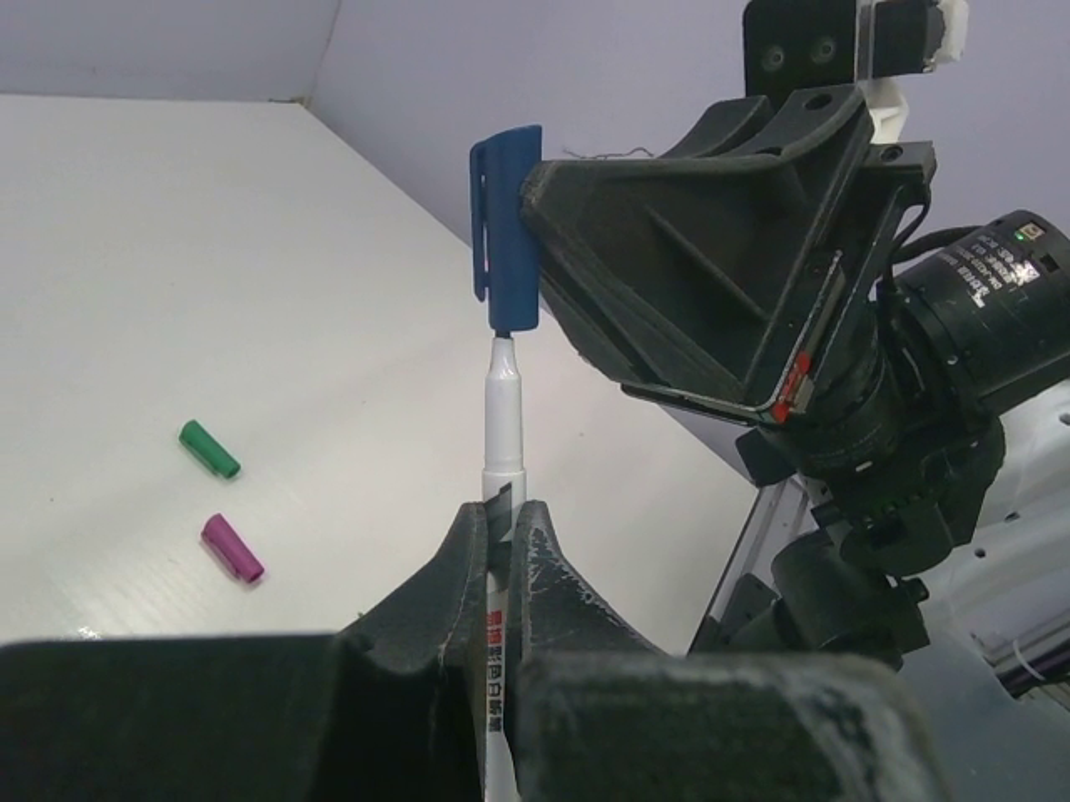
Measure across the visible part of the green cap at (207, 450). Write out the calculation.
Real size ≈ 4.4 cm
Edge pixels: (183, 426), (234, 477)
Size in the image = √((234 − 183)² + (477 − 426)²) = 72 px
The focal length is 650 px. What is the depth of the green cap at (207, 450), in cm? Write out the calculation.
Depth = focal length × real size / size in the image = 650 × 4.4 / 72 = 39.7 cm
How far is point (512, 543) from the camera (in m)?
0.120
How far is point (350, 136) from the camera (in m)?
0.827
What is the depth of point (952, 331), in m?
0.224
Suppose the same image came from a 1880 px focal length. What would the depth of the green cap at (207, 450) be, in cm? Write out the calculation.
Depth = focal length × real size / size in the image = 1880 × 4.4 / 72 = 114.9 cm
